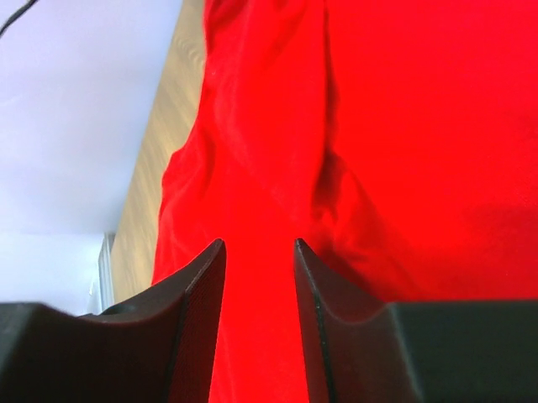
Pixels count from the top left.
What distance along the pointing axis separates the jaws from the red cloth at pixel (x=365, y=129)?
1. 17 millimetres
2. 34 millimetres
2. 34 millimetres
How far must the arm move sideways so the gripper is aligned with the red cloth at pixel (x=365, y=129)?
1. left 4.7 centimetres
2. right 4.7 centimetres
2. right 4.7 centimetres
